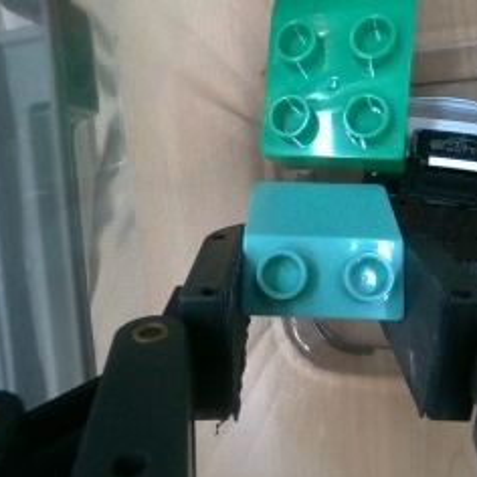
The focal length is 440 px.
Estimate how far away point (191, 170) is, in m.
0.178
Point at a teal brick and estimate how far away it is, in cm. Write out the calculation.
Position in the image: (322, 237)
Opposite edges: (243, 250), (403, 250)
Size in pixels = 403 - 243 = 160 px
Physical size ≈ 3.3 cm
Depth = focal length × physical size / size in pixels = 440 × 3.3 / 160 = 9.1 cm
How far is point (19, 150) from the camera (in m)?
0.064
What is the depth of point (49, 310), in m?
0.071
